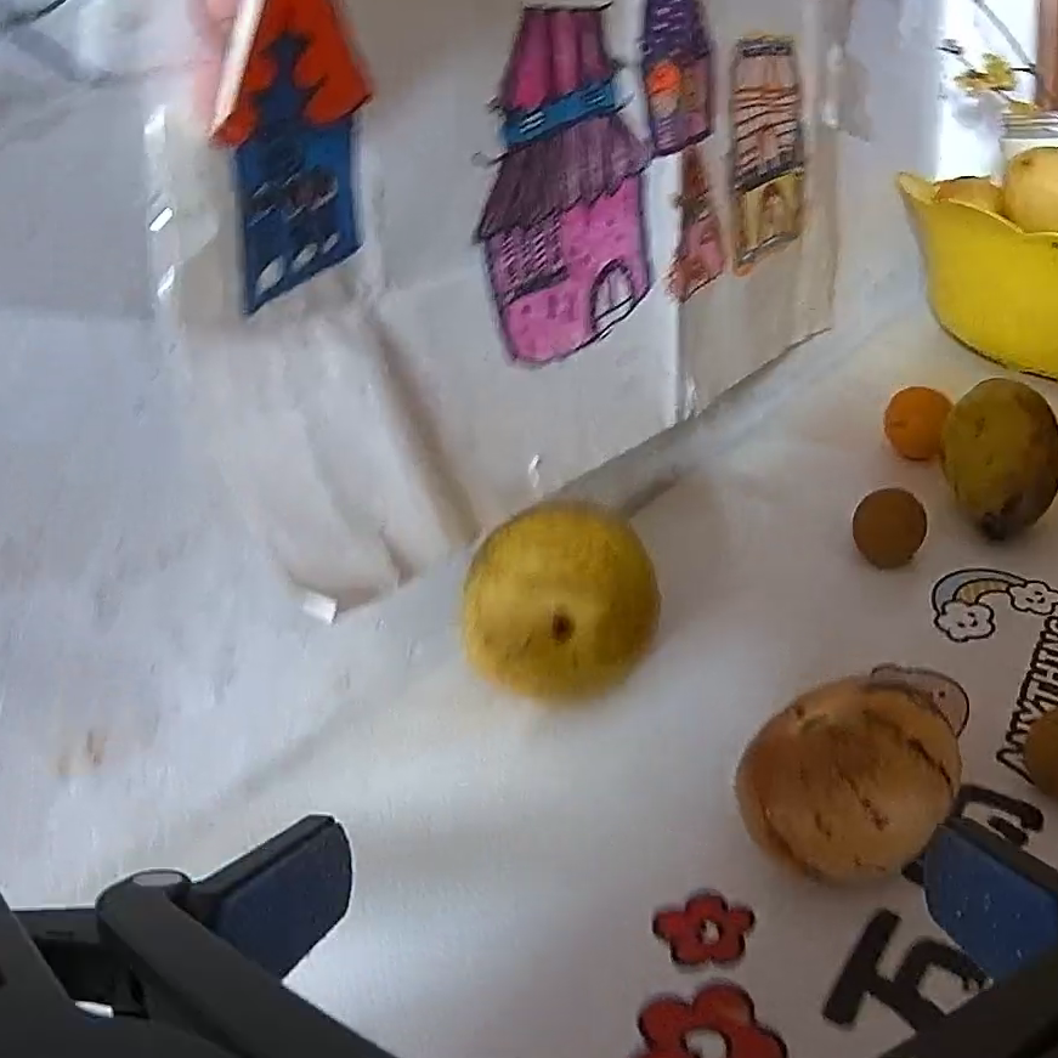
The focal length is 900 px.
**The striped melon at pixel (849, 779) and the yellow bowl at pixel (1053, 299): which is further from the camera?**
The yellow bowl, it's more distant.

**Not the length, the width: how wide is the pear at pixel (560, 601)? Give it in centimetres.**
Something like 5.1 centimetres.

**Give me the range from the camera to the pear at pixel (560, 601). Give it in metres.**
Maybe 0.221 metres.

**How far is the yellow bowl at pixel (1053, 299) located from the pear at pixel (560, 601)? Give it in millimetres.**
Looks like 358 millimetres.

